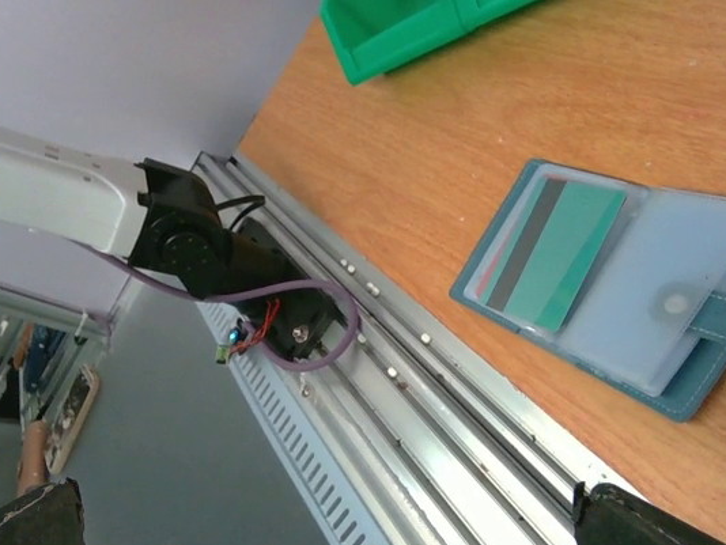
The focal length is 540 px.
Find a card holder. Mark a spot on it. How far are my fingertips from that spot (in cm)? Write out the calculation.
Where the fingertips would meet: at (327, 511), depth: about 9.5 cm
Card holder: at (664, 305), depth: about 24.7 cm
Forward = object depth - fingertip depth = 24.7 - 9.5 = 15.2 cm
Right of the fingertips: about 15.8 cm
Down from the fingertips: about -4.2 cm
Total distance = sqrt(forward^2 + right^2 + down^2) = sqrt(15.2^2 + 15.8^2 + (-4.2)^2) = 22.3 cm
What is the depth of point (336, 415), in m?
0.402
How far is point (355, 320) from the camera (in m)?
0.414
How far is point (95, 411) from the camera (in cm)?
72.9
